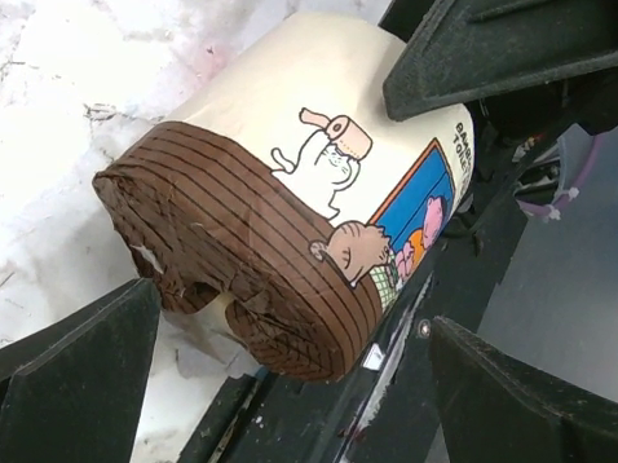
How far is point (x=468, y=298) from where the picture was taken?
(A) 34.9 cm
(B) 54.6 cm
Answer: (A) 34.9 cm
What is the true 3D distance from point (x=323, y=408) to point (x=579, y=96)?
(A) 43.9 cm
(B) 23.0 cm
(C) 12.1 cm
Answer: (B) 23.0 cm
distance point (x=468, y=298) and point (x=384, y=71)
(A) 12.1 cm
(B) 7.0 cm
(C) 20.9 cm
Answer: (C) 20.9 cm
